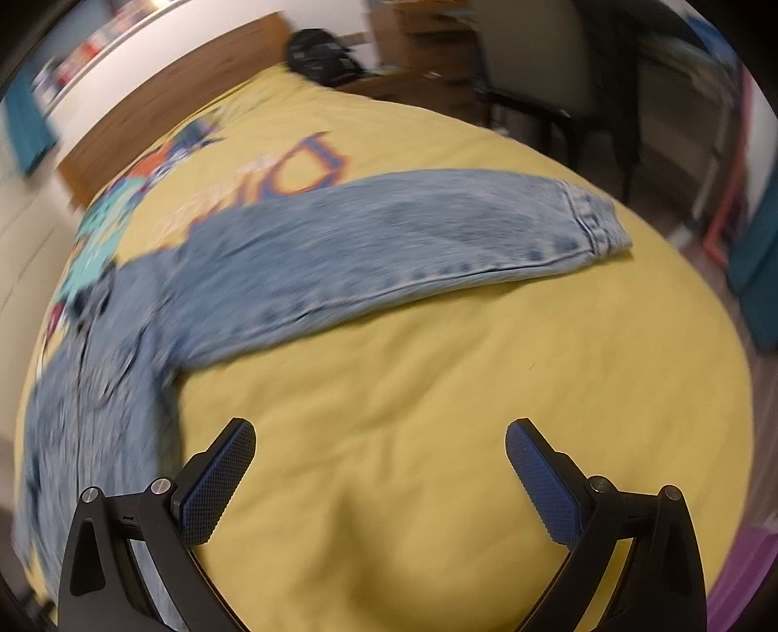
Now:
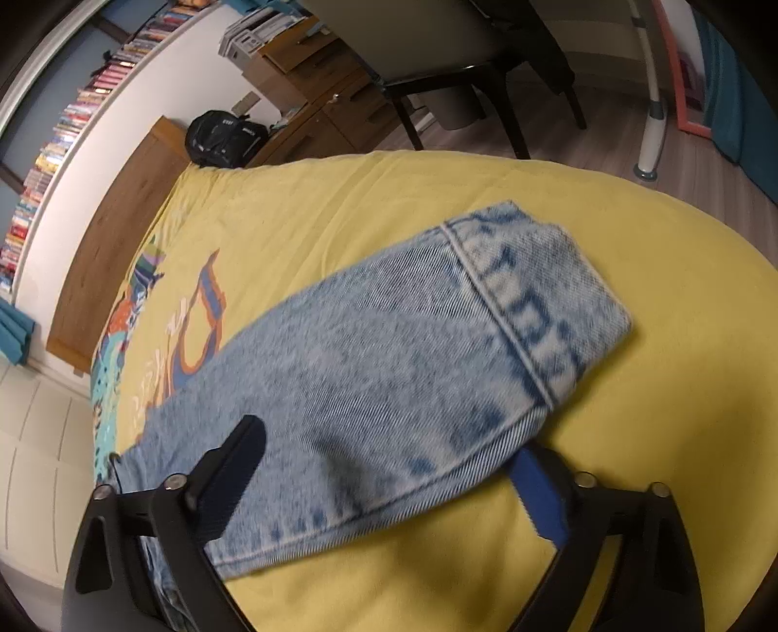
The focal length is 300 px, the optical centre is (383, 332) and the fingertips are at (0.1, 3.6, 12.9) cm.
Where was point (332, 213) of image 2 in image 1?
[466, 147]
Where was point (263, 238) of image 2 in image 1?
[394, 137]
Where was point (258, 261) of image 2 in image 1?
[392, 148]
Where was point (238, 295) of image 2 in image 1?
[367, 160]
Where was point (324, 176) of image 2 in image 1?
[451, 125]
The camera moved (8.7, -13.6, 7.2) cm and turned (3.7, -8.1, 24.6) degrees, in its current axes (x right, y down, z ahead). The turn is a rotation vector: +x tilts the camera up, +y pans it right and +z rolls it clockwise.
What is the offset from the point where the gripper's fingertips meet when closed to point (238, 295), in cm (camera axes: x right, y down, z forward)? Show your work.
Match in image 1: (367, 160)
Lens distortion: large, but it has little effect on this depth
Without the rotation = (367, 160) rotated by (-3.7, 8.1, -24.6) degrees = (345, 199)
Shift in x = 345 − 238 = 107 px
Pixels from centre = 345 − 383 = -38 px
Depth = (focal length × move right − pixels from centre × move ahead) / shift = (300 × 8.7 − (-38) × 7.2) / 107 = (2610 − (-273.6)) / 107 = 2883.6 / 107 = 26.9 cm
Right of the camera ≈ -14.3 cm
Down from the camera ≈ -3.6 cm
From the fingertips = (right, down, depth) − fingertips = (-14.3, -3.6, 26.9) − (0.1, 3.6, 12.9) = (-14.4, -7.2, 14.0) cm
Between the fingers? no
